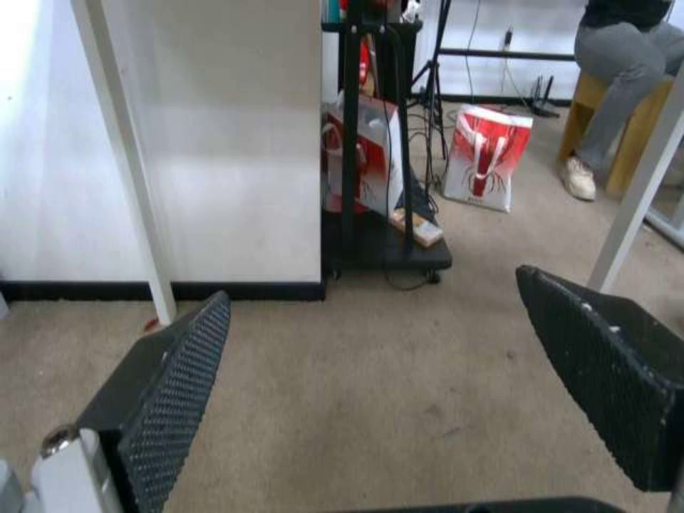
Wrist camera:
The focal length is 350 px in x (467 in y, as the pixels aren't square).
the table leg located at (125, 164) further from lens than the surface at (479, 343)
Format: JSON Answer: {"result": false}
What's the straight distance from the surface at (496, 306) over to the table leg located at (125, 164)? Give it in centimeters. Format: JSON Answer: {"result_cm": 102.7}
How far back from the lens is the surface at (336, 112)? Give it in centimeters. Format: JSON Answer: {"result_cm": 108.4}
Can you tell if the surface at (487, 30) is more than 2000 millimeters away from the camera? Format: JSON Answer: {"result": true}
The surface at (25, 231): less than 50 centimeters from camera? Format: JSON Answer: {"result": false}
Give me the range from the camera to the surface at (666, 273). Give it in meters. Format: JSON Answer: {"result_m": 1.239}
